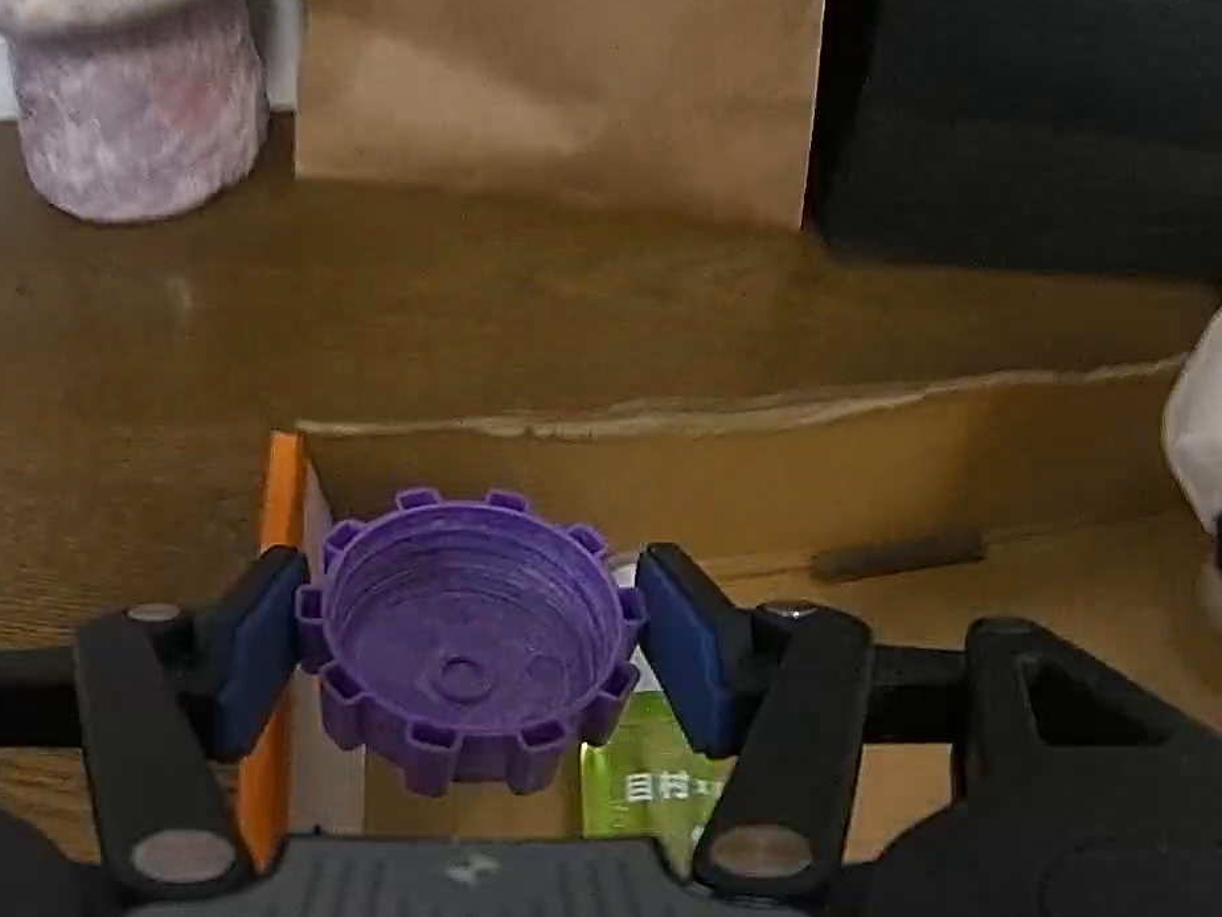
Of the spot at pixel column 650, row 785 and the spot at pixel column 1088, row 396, the spot at pixel column 650, row 785 is lower.
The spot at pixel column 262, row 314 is 0 cm above the table.
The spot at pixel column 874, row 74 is 8 cm above the table.
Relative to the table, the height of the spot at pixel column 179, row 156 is 3 cm.
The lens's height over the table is 23 cm.
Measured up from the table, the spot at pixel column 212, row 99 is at 4 cm.
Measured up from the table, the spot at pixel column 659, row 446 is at 6 cm.
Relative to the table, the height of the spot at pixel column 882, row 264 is 0 cm.
